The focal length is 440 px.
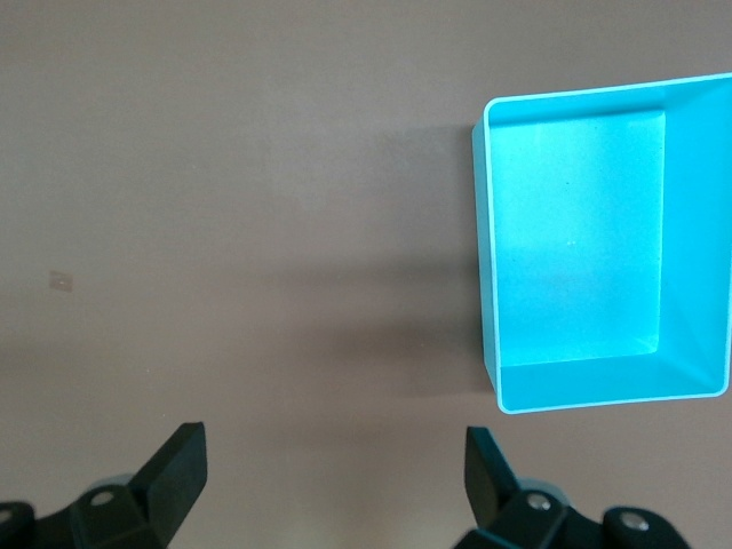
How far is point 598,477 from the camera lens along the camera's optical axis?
1.934 ft

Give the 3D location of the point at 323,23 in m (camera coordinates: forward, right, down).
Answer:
(0.491, -0.051, -0.282)

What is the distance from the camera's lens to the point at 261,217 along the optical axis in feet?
1.751

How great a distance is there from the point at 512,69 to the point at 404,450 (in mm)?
488

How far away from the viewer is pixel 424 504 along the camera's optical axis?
604 millimetres

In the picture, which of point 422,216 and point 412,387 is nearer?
point 422,216

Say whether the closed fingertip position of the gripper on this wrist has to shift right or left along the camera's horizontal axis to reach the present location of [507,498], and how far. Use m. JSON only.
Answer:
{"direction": "right", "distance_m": 0.046}

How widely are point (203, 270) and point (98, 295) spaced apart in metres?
0.141

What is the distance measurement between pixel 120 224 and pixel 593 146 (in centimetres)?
57.1

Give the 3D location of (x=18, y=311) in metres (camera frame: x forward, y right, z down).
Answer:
(0.563, -0.450, 0.046)

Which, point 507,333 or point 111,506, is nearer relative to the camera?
point 111,506

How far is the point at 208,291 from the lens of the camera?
552 mm

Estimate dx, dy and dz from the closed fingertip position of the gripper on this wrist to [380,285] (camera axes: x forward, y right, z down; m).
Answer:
(0.382, 0.025, -0.049)

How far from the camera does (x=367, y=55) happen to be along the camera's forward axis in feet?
1.627

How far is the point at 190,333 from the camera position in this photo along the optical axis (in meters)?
0.564

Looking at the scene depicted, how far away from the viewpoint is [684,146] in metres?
0.477

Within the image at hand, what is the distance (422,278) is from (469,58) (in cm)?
25.6

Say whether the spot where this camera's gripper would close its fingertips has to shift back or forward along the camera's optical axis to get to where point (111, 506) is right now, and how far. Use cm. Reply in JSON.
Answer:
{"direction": "back", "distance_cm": 6.0}

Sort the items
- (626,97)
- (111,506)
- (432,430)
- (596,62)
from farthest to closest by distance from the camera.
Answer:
(432,430), (596,62), (626,97), (111,506)

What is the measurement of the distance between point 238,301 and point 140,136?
226 millimetres

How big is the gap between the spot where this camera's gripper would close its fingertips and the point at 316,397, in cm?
42.8

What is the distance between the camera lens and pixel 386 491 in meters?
0.601

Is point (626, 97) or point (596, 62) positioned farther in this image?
point (596, 62)

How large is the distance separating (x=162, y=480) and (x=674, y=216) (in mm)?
574

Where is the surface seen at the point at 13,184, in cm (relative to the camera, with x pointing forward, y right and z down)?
(53.3, -43.2, -11.1)

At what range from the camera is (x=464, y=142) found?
51.2 cm

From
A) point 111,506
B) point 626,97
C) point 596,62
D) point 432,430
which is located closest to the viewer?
point 111,506
